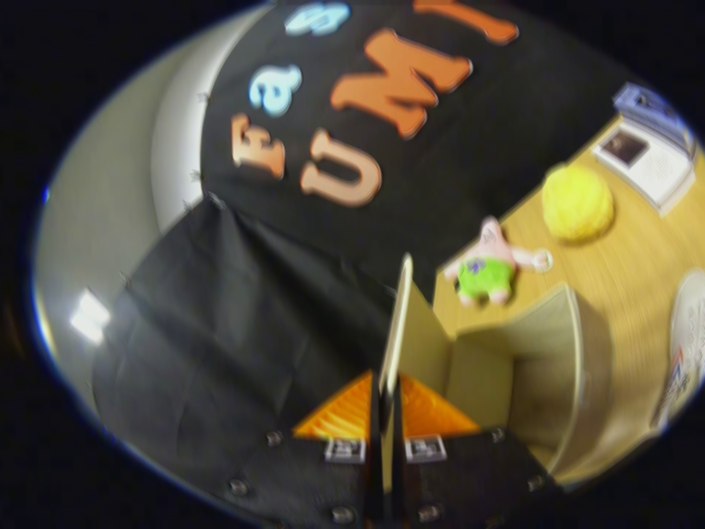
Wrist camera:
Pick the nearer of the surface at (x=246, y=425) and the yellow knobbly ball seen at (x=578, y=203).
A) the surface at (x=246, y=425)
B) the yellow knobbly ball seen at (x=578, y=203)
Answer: B)
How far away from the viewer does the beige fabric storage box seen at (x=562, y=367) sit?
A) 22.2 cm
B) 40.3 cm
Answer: A)
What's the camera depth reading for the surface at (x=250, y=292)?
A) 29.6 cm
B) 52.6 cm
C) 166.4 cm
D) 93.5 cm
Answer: D)
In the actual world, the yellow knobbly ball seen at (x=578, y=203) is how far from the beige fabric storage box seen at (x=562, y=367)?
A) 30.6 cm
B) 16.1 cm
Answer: A)
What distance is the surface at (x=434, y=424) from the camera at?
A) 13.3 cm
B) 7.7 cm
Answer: B)
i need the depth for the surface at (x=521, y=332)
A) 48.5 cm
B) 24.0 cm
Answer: B)
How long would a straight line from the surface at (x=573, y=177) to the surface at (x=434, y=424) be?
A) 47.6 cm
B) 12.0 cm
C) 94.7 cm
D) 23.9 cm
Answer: A)
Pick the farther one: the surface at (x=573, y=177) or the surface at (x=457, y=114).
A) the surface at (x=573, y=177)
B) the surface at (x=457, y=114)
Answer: B)
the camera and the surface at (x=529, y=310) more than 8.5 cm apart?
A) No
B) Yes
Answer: B)
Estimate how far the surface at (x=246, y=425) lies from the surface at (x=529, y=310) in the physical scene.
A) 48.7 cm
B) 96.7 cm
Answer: B)
